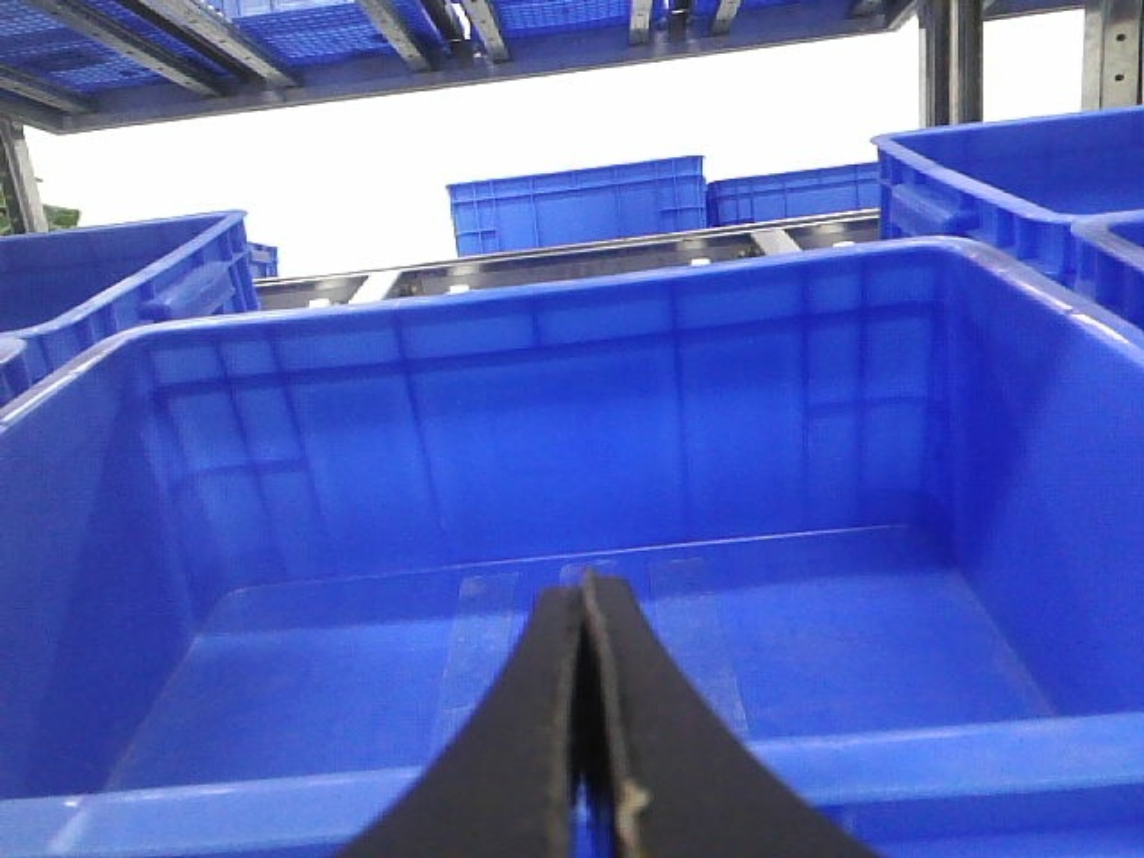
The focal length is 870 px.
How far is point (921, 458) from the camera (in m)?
0.450
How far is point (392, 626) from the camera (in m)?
0.446
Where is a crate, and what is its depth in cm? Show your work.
Pixel: (646, 197)
Opposite edges: (454, 220), (703, 191)
Apparent size = √((703 - 454)² + (220 - 191)²) = 251 px
True size ≈ 37.5 cm
Depth = focal length × true size / apparent size = 870 × 37.5 / 251 = 130.0 cm
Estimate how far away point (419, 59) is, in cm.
167.1
